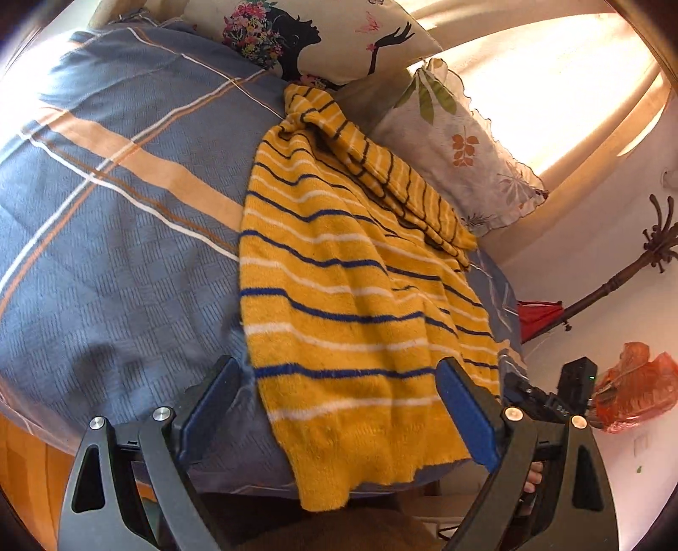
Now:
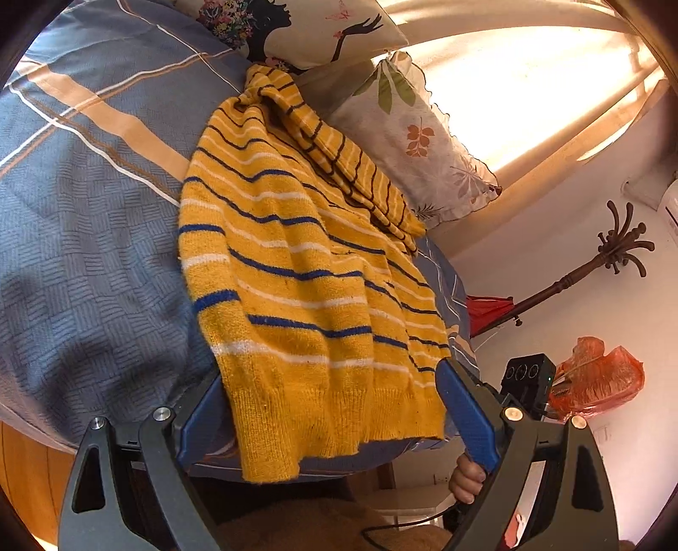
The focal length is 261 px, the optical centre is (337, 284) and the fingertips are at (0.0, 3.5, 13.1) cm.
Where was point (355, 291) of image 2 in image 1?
[417, 334]
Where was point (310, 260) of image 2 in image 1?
[374, 305]
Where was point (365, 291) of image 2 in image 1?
[425, 331]
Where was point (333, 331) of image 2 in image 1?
[396, 372]
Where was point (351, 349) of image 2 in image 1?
[413, 389]
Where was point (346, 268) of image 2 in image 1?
[407, 308]
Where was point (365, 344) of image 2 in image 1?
[425, 384]
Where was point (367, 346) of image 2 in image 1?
[427, 386]
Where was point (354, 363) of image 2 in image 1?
[415, 402]
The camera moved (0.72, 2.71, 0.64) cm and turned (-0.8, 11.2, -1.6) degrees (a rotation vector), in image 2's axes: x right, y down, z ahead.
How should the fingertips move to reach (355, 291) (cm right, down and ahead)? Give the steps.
Match in image 1: (417, 334)
Lens distortion: small
With the camera's turn undone = (417, 334) rotated by (0.8, -11.2, 1.6) degrees = (362, 330)
Parallax in y = 330 - 291 = 39 px
Pixels from centre = 330 - 284 = 46 px
Depth = (focal length · move down - pixels from centre · move ahead) / parallax = (261 · 2.71 - 46 · 0.64) / 39 = (707.31 - 29.44) / 39 = 677.87 / 39 = 17.4 cm
Right of the camera = (x - centre x) · depth / focal length = (355 - 337) · 17.4 / 261 = 1.2 cm
Down from the camera = (y - centre y) · depth / focal length = (291 - 284) · 17.4 / 261 = 0.5 cm
Offset = (right, down, depth) - fingertips = (1.2, 0.5, 17.4) - (0.0, 3.5, 13.1) = (1.2, -3.0, 4.3) cm
Between the fingers? no
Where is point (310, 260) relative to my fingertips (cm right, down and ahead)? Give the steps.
Match in image 1: (374, 305)
Lens distortion: small
With the camera's turn undone = (374, 305) rotated by (0.8, -11.2, 1.6) degrees = (322, 301)
Parallax in y = 301 - 260 = 41 px
Pixels from centre = 301 - 284 = 17 px
Depth = (focal length · move down - pixels from centre · move ahead) / parallax = (261 · 2.71 - 17 · 0.64) / 41 = (707.31 - 10.88) / 41 = 696.43 / 41 = 17.0 cm
Right of the camera = (x - centre x) · depth / focal length = (310 - 337) · 17.0 / 261 = -1.8 cm
Down from the camera = (y - centre y) · depth / focal length = (260 - 284) · 17.0 / 261 = -1.6 cm
Offset = (right, down, depth) - fingertips = (-1.8, -1.6, 17.0) - (0.0, 3.5, 13.1) = (-1.8, -5.1, 3.9) cm
Between the fingers? no
